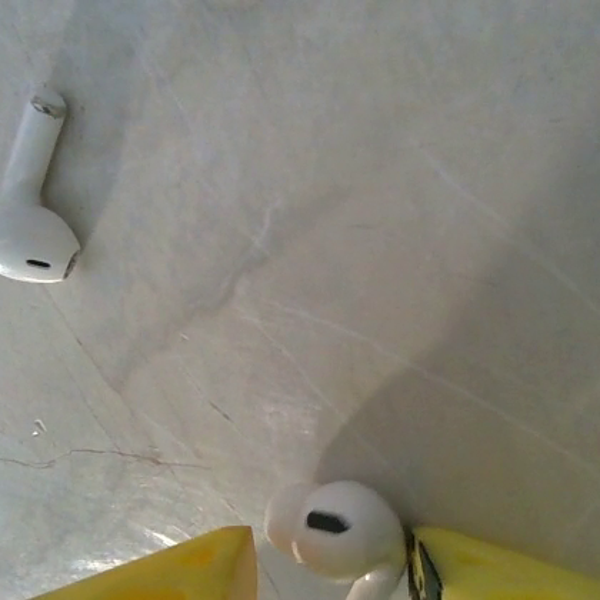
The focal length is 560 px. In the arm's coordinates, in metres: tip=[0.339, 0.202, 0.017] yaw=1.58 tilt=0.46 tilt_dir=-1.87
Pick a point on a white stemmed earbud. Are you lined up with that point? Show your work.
White stemmed earbud: at (335, 530)
Where the gripper would land: (333, 556)
Offset right in the picture: about 0.001 m
Offset up in the picture: about 0.007 m
Picture right, in the arm's axes = (cos(yaw), sin(yaw)) = (cos(1.58), sin(1.58)) = (-0.009, 1.000)
Picture up, in the arm's axes = (-sin(yaw), cos(yaw)) = (-1.000, -0.009)
Move = offset right * picture right + offset up * picture up = 0.001 * (-0.009, 1.000) + 0.007 * (-1.000, -0.009) = (-0.007, 0.001) m
Target = tip + move = (0.339, 0.202) + (-0.007, 0.001) = (0.332, 0.203) m
Distance to move = sqrt((-0.007)^2 + 0.001^2) = 0.007 m
Lined up (within 0.02 m)? 0.007 < 0.02, so yes
